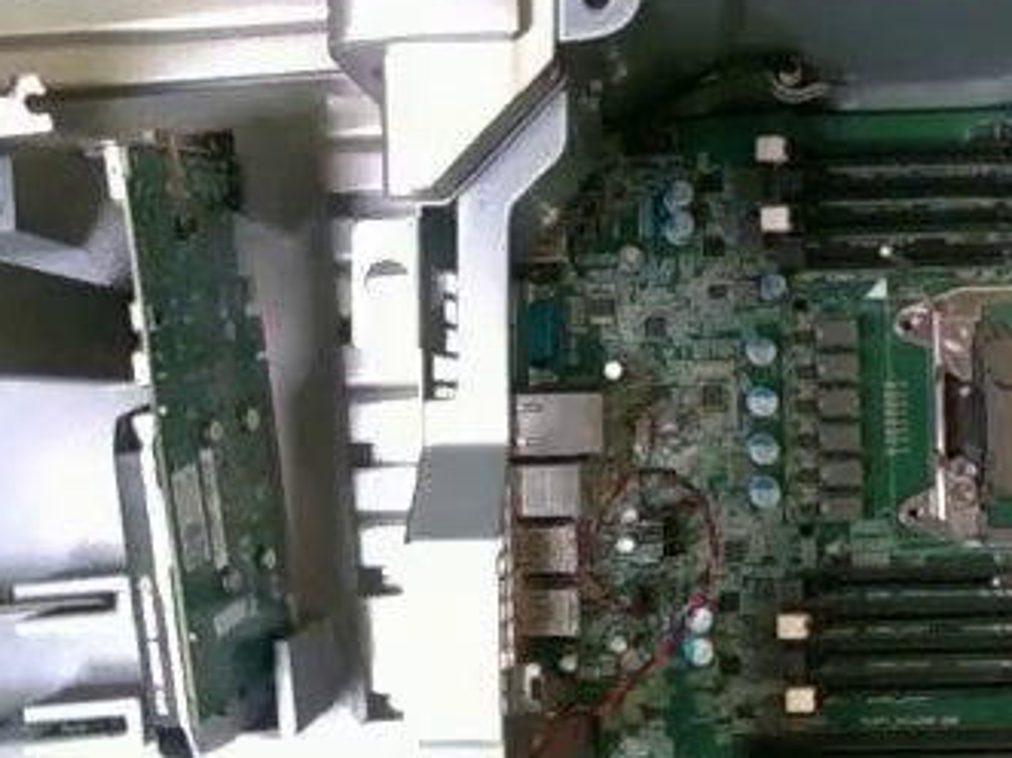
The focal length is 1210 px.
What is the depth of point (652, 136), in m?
0.36
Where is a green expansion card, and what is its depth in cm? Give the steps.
Position in the image: (194, 453)
Edge pixels: (162, 144), (227, 736)
Apparent span = √((227 - 162)² + (736 - 144)²) = 596 px
Physical span ≈ 15.6 cm
Depth = focal length · physical span / apparent span = 1210 · 15.6 / 596 = 31.7 cm
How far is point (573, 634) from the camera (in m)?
0.34
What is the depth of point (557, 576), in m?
0.35
